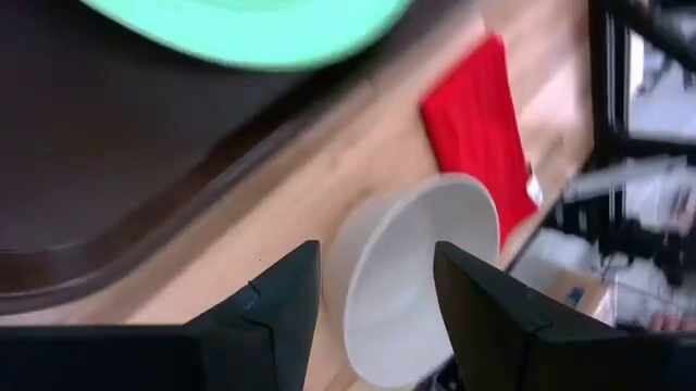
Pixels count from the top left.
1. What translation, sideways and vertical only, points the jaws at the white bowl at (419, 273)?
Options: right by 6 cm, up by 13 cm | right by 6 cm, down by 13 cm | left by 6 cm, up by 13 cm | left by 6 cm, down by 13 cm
right by 6 cm, down by 13 cm
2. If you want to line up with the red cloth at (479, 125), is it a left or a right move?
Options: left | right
right
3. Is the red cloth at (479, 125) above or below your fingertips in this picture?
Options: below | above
above
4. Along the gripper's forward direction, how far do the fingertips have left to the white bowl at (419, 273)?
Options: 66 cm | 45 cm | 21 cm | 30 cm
21 cm
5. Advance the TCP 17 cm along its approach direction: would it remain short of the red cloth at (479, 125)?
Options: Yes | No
Yes
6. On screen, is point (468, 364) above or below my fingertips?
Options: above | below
below
